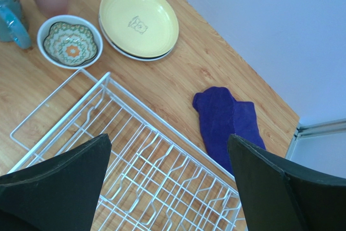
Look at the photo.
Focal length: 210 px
Please find the distance between the purple cloth at x=228, y=121 and the gripper's fingertips. Tell me briefly. Answer: 44.6 cm, roughly.
